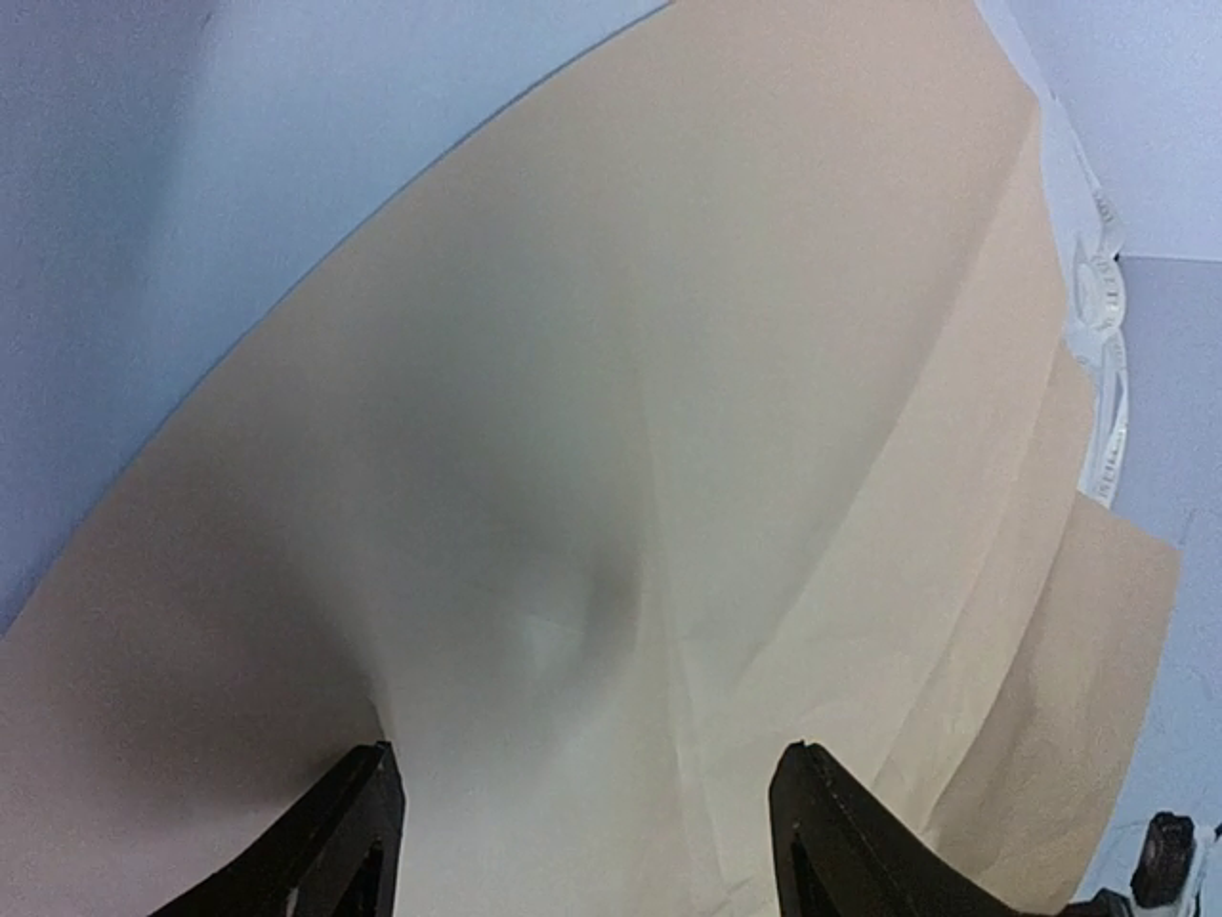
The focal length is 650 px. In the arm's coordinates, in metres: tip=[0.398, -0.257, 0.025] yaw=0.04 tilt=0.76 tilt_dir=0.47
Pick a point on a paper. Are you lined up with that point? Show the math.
Paper: at (655, 453)
Spot straight below the gripper: (513, 717)
Error right in the picture ≈ 0.034 m
Error up in the picture ≈ 0.045 m
Picture right, in the arm's axes = (cos(yaw), sin(yaw)) = (cos(0.04), sin(0.04)) = (0.999, 0.040)
Picture up, in the arm's axes = (-sin(yaw), cos(yaw)) = (-0.040, 0.999)
Move = error right * picture right + error up * picture up = 0.034 * (0.999, 0.040) + 0.045 * (-0.040, 0.999) = (0.032, 0.046) m
Goal = tip + move = (0.398, -0.257) + (0.032, 0.046) = (0.430, -0.211) m
Distance to move = sqrt(0.032^2 + 0.046^2) = 0.056 m
Lined up (within 0.02 m)? 0.056 >= 0.02, so no
